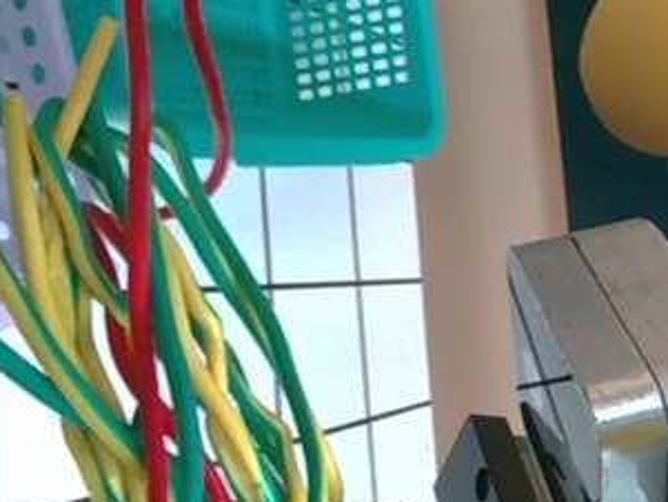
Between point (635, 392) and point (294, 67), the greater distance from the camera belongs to point (294, 67).
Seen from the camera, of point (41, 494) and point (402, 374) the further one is point (402, 374).
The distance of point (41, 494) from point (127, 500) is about 0.327 meters.
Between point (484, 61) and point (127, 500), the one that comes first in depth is point (127, 500).
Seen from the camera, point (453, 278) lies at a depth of 0.775 meters.
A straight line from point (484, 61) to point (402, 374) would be 0.286 meters long.
